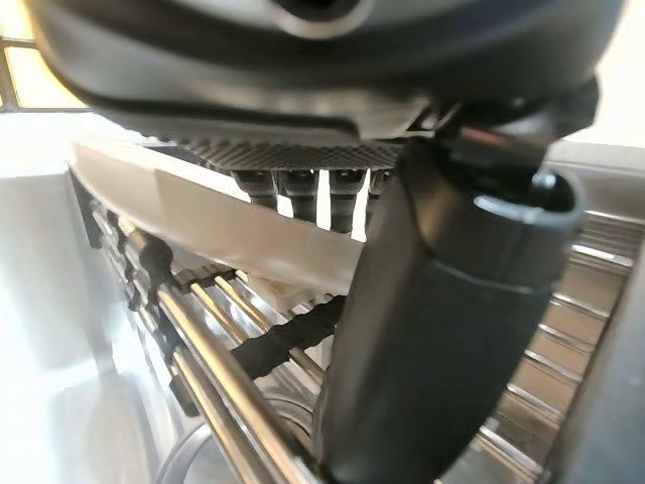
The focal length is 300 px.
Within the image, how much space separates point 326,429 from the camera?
6.9cm

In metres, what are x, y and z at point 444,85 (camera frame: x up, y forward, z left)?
(0.028, 0.051, -0.018)

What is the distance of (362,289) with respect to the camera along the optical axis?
64mm

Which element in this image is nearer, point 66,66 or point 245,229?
point 66,66

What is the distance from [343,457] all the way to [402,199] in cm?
5.6

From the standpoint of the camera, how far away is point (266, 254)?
102 millimetres

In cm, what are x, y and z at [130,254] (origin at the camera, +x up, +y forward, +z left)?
(0.0, 13.2, 8.8)

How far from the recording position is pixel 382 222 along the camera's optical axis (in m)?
0.062

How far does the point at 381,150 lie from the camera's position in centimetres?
7.5

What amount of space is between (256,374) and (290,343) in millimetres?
15

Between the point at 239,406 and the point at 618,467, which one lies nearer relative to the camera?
the point at 239,406

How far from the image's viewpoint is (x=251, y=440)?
83 mm

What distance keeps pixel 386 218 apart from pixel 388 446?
0.047 metres

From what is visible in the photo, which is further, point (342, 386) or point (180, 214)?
point (180, 214)

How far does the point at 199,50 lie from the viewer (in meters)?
0.047

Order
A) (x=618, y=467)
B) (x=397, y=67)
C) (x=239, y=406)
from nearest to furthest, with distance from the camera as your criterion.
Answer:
(x=397, y=67) < (x=239, y=406) < (x=618, y=467)

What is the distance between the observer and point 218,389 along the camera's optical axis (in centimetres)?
9.3

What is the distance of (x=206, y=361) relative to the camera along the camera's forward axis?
99 mm

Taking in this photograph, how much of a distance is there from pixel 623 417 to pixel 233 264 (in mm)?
175

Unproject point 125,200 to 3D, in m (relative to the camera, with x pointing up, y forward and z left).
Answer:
(0.017, 0.098, 0.067)

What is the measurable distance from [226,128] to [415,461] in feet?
0.259

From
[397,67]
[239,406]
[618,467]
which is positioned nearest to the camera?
[397,67]

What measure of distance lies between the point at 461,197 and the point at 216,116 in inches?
1.82
